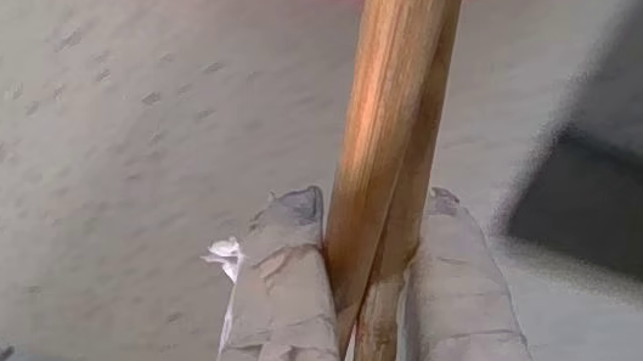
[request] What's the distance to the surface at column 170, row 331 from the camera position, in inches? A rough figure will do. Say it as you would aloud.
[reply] twelve inches
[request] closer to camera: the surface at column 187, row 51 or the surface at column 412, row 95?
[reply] the surface at column 412, row 95
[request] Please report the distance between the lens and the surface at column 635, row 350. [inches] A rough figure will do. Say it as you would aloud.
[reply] fourteen inches
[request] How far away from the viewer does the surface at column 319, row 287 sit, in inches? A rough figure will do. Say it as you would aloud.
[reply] four inches
